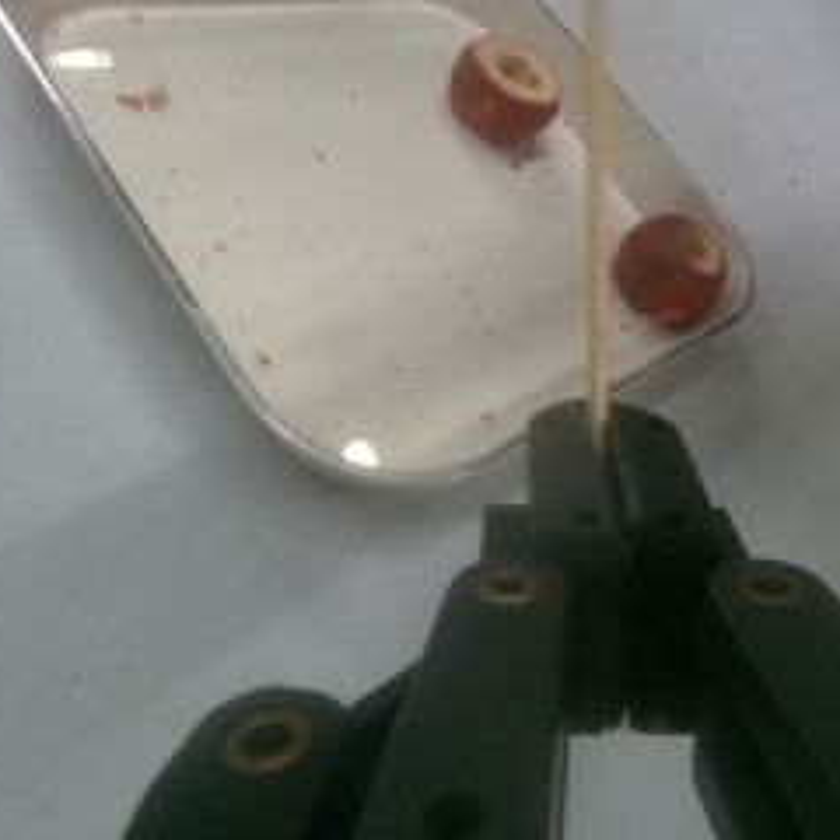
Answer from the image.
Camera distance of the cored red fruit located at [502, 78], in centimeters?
20.1 cm
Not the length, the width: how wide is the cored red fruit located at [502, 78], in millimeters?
30 mm
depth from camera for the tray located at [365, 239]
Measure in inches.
6.9 in
